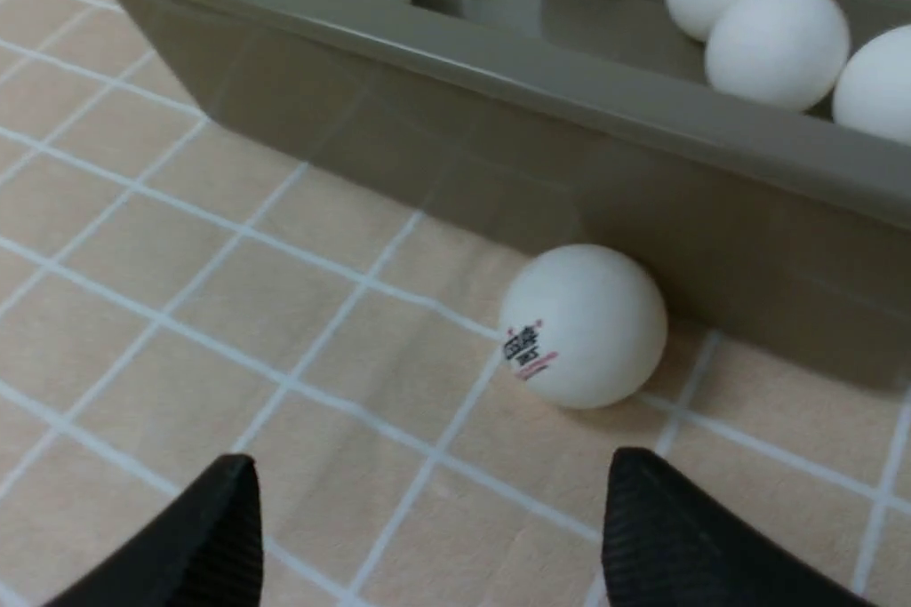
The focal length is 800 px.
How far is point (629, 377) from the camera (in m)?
0.187
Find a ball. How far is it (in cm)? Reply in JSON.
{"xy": [584, 323], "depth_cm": 18.3}
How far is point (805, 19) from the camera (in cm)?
23.8
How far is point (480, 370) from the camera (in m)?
0.220
